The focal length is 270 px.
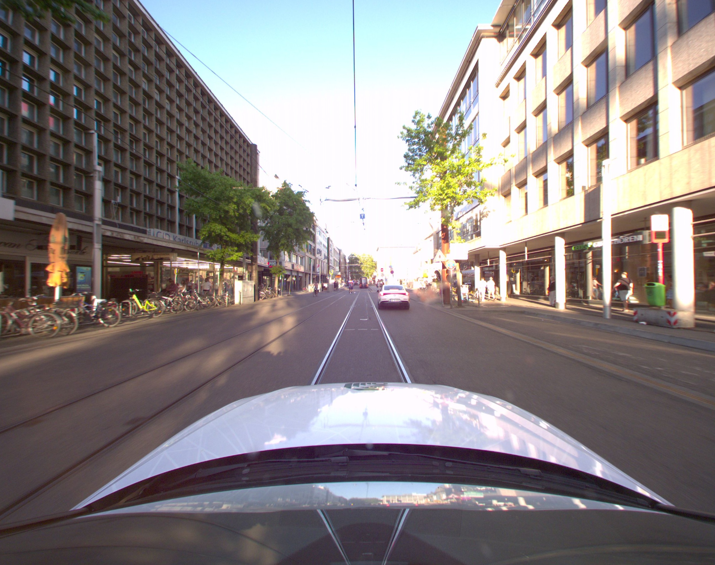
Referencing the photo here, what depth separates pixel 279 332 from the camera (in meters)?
8.67

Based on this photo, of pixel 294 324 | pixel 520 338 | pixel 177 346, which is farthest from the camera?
pixel 294 324

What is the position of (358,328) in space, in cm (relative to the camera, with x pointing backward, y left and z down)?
(-889, 15, 158)

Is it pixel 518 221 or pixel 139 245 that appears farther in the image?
pixel 518 221

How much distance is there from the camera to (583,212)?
458 inches

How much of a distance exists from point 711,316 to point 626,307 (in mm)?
2315

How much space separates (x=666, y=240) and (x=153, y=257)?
22.9 meters

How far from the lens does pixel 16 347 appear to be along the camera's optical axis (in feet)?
20.6

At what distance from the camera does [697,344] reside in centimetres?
610

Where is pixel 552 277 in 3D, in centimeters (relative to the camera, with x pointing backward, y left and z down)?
(-1457, -1037, -21)

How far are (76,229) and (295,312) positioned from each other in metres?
9.12

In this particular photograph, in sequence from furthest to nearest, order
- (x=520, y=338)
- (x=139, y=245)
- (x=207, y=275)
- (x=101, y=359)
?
(x=207, y=275) > (x=139, y=245) > (x=520, y=338) > (x=101, y=359)

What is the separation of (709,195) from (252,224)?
2358 centimetres

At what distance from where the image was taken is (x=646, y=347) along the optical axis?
615 centimetres

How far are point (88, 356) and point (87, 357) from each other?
0.56 ft

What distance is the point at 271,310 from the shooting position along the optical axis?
15.1m

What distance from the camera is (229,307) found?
53.6 ft

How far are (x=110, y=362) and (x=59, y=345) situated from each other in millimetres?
2569

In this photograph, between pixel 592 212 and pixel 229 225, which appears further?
pixel 229 225

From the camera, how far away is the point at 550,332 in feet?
26.8

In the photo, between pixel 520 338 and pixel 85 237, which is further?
pixel 85 237

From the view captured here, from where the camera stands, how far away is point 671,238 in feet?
28.0

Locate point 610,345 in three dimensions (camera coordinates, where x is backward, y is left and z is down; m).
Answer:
(-6.41, -5.94, 1.52)
